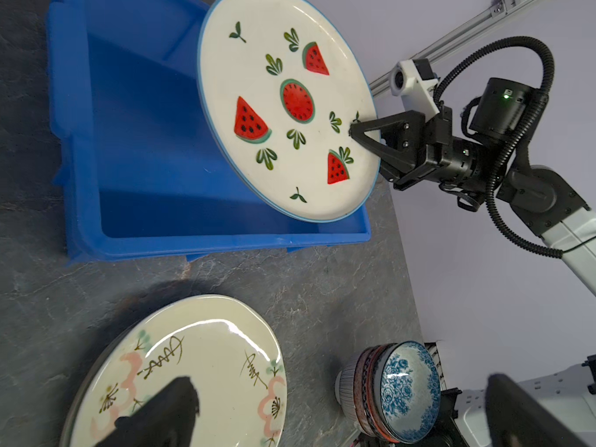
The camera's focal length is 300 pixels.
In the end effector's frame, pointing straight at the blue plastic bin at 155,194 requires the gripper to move down.
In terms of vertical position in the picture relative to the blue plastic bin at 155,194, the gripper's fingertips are further down.
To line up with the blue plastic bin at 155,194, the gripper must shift left.
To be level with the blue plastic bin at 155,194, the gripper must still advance 234mm.
